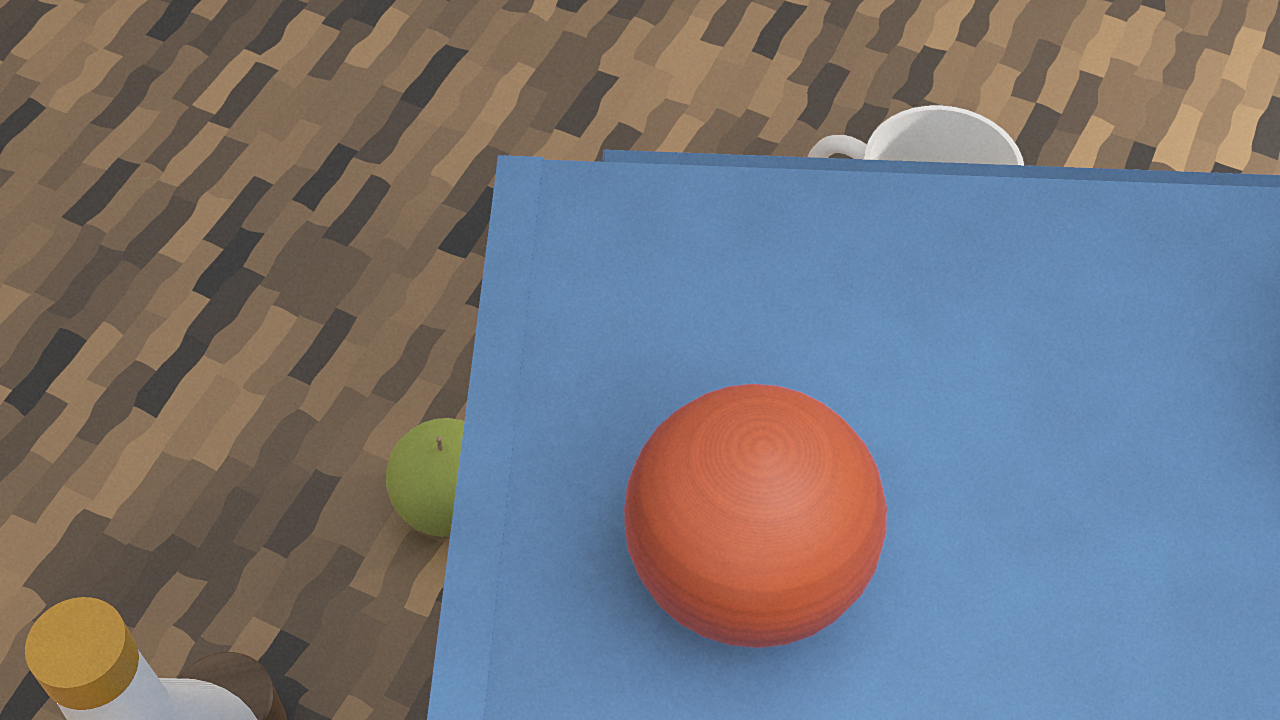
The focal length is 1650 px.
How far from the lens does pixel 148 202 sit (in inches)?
38.99

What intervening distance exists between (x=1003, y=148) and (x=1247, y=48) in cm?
28.6

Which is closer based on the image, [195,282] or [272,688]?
[272,688]

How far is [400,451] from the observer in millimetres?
835

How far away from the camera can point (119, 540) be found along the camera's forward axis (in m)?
0.862

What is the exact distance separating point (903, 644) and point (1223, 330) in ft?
0.410

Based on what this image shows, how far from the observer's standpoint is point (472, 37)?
106.9cm

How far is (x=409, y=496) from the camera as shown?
32.54 inches

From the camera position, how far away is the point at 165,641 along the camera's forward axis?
0.830 m

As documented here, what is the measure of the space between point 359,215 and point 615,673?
0.656m

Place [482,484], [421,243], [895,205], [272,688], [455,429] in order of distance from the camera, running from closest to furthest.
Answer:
[482,484]
[895,205]
[272,688]
[455,429]
[421,243]

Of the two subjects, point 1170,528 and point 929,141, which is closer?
point 1170,528

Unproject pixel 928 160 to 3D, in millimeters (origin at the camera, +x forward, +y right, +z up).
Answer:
(919, 160, 111)

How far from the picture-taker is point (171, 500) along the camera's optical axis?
2.872ft

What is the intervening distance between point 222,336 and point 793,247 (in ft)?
1.871

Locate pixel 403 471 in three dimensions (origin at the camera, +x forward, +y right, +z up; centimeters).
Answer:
(82.8, -11.8, -5.6)

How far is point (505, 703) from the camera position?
36.5cm
